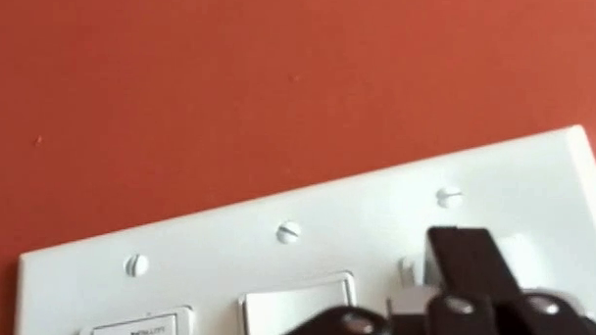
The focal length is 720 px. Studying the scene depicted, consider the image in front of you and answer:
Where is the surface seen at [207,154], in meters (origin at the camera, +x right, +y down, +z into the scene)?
(-0.028, -0.004, 0.223)

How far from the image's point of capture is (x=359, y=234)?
0.652 feet

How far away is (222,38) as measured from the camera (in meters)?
0.237

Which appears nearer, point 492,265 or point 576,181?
point 492,265

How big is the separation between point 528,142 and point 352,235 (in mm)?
54

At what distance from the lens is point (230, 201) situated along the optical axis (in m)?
0.216

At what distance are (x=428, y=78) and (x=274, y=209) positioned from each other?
0.059 meters

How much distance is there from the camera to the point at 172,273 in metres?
0.211

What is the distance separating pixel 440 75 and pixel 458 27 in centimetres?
1.6

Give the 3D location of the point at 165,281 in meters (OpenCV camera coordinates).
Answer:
(-0.039, 0.033, 0.210)

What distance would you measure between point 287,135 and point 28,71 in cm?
10.0

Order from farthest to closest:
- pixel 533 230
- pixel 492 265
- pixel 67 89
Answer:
pixel 67 89, pixel 533 230, pixel 492 265

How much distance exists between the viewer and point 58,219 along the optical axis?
0.755ft

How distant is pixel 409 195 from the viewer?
0.649ft

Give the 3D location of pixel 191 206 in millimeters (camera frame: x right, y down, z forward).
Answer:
(-32, 12, 219)

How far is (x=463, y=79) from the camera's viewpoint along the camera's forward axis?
8.15 inches

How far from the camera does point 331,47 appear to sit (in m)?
0.223

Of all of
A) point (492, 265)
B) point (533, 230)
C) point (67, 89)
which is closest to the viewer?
point (492, 265)

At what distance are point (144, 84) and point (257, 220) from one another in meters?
0.064

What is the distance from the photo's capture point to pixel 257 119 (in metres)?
0.222

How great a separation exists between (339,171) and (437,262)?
0.213ft

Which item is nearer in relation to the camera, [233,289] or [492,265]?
[492,265]

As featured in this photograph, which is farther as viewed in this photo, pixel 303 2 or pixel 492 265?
pixel 303 2
